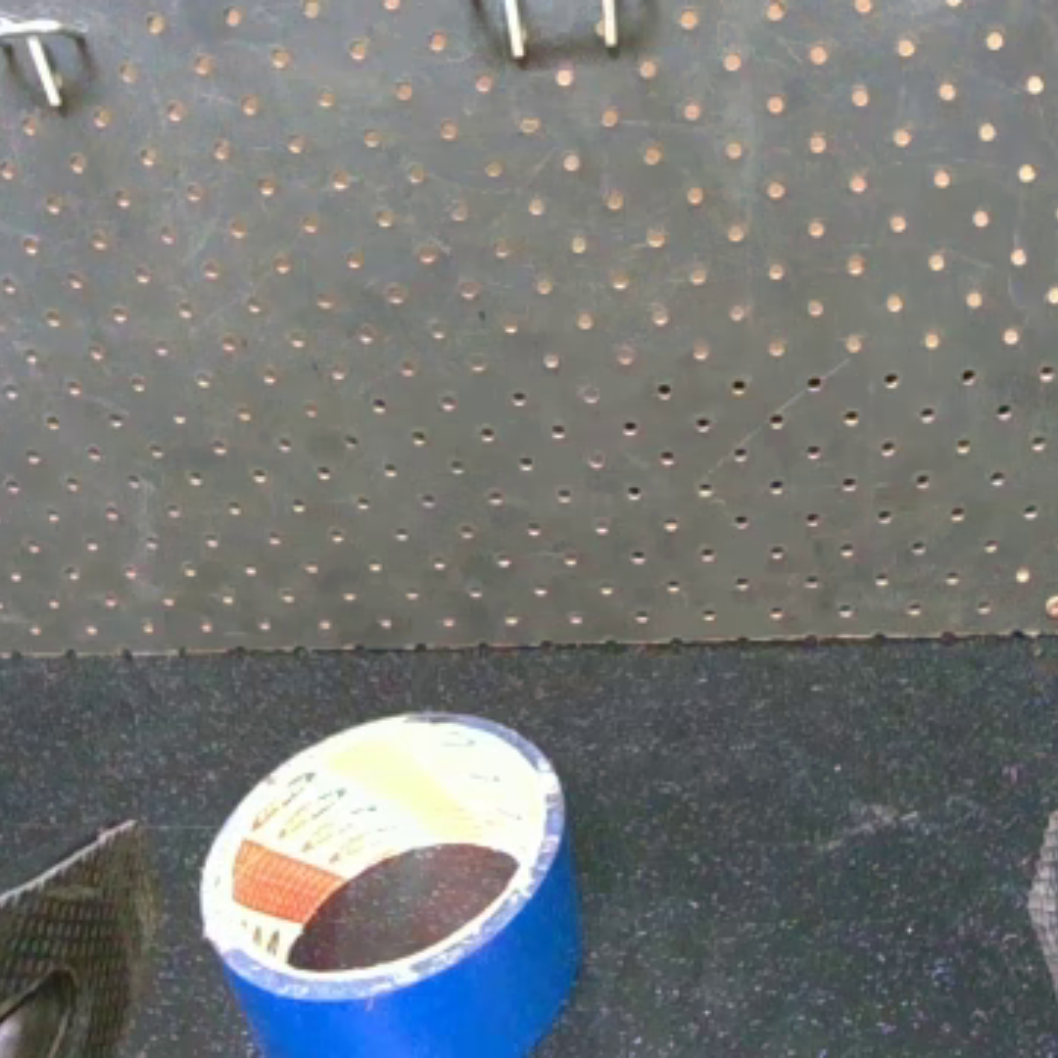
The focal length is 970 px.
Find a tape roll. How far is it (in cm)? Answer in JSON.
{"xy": [386, 877], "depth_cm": 28.9}
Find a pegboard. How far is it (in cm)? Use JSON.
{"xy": [856, 318], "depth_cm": 31.3}
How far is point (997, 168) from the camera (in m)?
0.287
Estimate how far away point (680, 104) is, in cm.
28.8
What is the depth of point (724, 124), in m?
0.289
